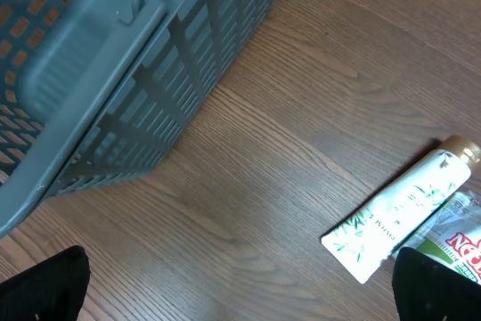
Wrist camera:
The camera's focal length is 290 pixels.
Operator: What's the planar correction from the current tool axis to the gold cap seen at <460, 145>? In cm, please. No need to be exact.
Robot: 27cm to the right, 6cm down
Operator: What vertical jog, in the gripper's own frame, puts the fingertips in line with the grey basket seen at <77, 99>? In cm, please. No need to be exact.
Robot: 4cm up
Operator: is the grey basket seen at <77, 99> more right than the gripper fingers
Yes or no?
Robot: no
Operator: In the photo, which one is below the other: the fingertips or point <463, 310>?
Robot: point <463, 310>
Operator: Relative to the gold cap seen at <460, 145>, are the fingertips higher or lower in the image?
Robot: lower
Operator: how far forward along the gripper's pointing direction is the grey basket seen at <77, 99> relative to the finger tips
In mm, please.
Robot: about 67mm
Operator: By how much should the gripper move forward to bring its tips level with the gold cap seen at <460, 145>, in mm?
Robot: about 249mm
